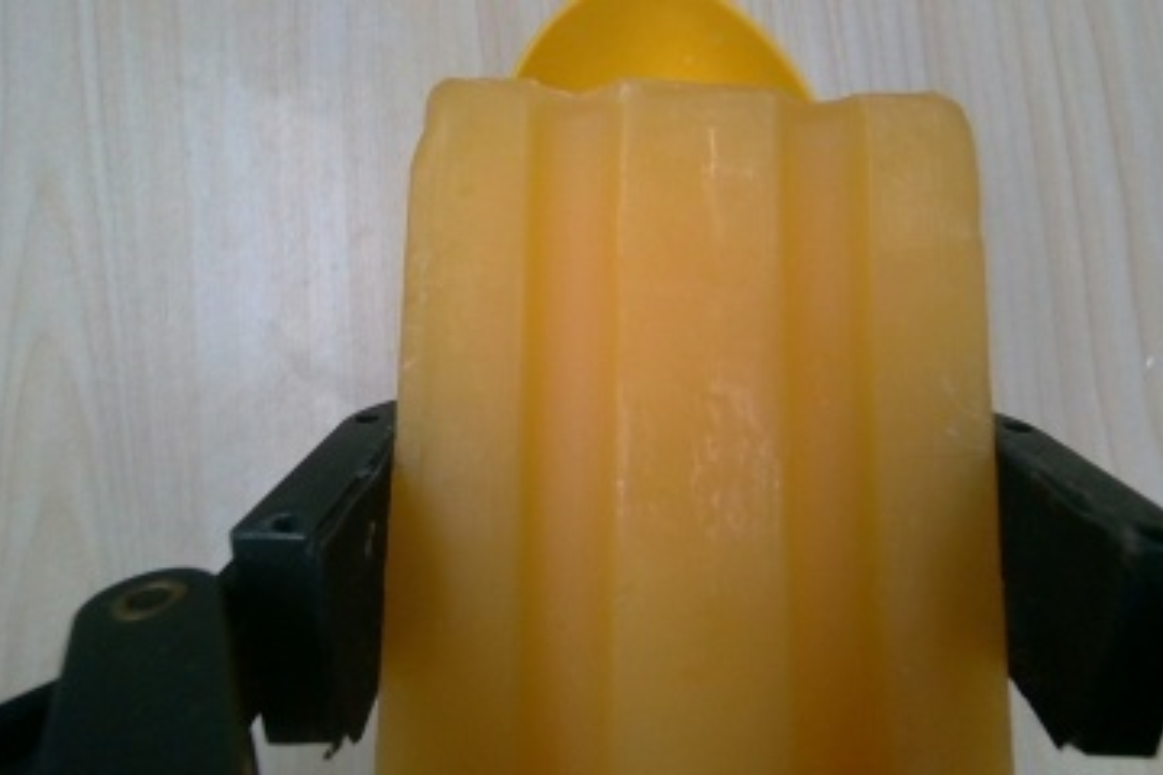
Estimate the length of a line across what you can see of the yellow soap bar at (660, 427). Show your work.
Physical span ≈ 6.6 cm
Edge pixels: (398, 427), (990, 427)
Span in the image = 990 − 398 = 592 px
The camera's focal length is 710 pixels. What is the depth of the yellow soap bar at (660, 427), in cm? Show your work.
Depth = focal length × physical span ÷ span in the image = 710 × 6.6 ÷ 592 = 7.9 cm
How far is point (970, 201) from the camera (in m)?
0.081
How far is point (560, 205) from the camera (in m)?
0.079
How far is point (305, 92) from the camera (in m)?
0.194
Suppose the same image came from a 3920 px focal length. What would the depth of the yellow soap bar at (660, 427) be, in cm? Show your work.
Depth = focal length × physical span ÷ span in the image = 3920 × 6.6 ÷ 592 = 43.7 cm
